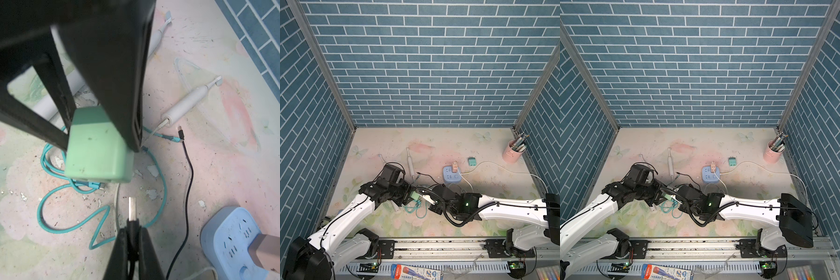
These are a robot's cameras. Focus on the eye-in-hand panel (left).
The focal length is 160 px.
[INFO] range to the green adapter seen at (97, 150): 0.095 metres
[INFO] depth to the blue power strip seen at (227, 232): 0.240 metres
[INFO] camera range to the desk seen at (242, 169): 0.340 metres
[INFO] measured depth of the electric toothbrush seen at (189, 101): 0.318 metres
